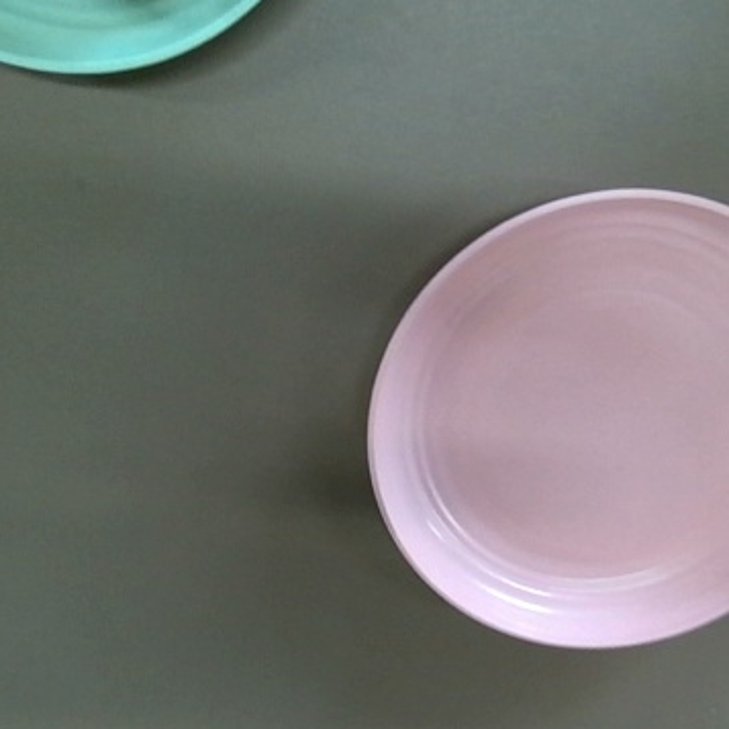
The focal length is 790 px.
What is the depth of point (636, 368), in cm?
33.1
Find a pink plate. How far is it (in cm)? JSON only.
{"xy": [615, 411], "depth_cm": 33.9}
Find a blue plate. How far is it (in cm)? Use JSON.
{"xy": [31, 25], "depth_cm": 26.7}
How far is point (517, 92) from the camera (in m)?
0.29
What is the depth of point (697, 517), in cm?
35.6
